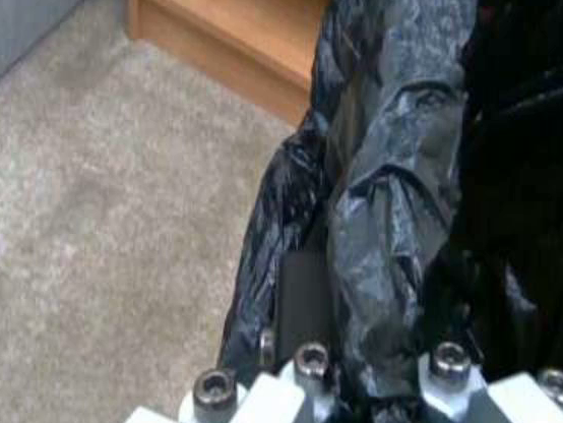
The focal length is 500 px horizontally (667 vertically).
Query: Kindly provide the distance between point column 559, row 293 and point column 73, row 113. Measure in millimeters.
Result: 529 millimetres.
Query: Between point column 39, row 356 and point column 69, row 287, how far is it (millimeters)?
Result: 58 millimetres.
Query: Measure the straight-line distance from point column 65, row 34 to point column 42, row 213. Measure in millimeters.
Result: 236 millimetres.
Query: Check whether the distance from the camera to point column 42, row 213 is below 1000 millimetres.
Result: Yes.
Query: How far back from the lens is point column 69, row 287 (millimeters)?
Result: 461 millimetres.
